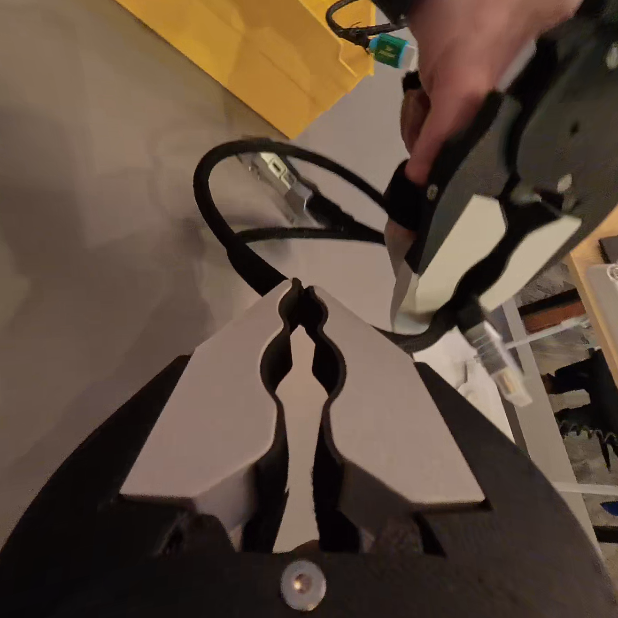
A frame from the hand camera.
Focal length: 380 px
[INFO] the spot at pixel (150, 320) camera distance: 229 mm.
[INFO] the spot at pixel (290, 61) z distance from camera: 329 mm.
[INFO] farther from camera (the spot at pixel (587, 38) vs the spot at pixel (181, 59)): The spot at pixel (181, 59).
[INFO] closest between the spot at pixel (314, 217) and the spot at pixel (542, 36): The spot at pixel (542, 36).
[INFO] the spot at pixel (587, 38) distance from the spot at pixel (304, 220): 251 mm.
